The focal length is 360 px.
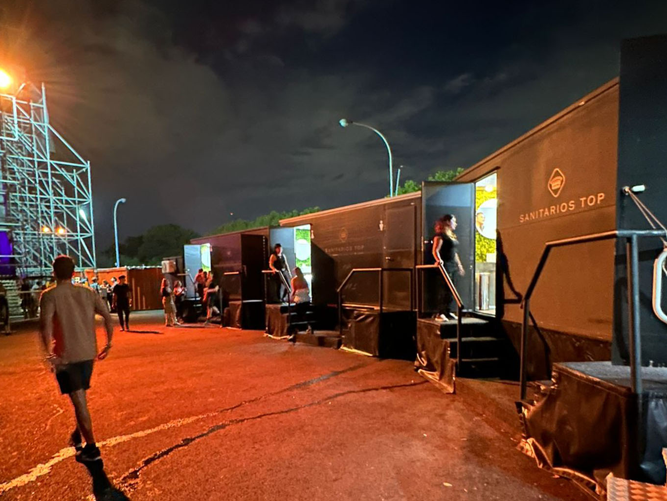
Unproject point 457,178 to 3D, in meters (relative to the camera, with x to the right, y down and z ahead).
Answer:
(2.37, -1.38, 6.89)

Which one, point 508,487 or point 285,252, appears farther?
point 285,252

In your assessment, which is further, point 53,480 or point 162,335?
point 162,335

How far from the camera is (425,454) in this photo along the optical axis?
3375 mm

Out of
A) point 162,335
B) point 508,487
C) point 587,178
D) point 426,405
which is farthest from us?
point 162,335

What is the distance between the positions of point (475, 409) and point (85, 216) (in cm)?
2500

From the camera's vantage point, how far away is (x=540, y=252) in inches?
182

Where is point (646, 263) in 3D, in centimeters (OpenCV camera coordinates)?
(275, 11, 318)

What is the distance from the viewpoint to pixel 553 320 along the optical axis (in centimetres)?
431

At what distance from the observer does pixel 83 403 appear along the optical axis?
10.8ft

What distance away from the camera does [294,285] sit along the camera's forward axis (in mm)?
9434

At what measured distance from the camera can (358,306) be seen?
909cm

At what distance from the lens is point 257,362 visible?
6.85 meters

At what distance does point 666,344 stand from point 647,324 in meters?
0.22

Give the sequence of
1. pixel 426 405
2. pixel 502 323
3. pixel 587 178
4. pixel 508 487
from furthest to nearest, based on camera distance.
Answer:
1. pixel 502 323
2. pixel 426 405
3. pixel 587 178
4. pixel 508 487

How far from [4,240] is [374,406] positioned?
19738 mm

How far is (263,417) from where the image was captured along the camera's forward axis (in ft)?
14.0

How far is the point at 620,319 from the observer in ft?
11.1

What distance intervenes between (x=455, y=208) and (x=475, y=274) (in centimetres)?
134

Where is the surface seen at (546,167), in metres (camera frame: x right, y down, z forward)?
(2.66, -1.04, 4.51)

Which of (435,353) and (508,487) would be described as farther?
(435,353)

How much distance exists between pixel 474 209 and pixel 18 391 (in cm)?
798

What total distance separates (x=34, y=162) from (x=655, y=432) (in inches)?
955
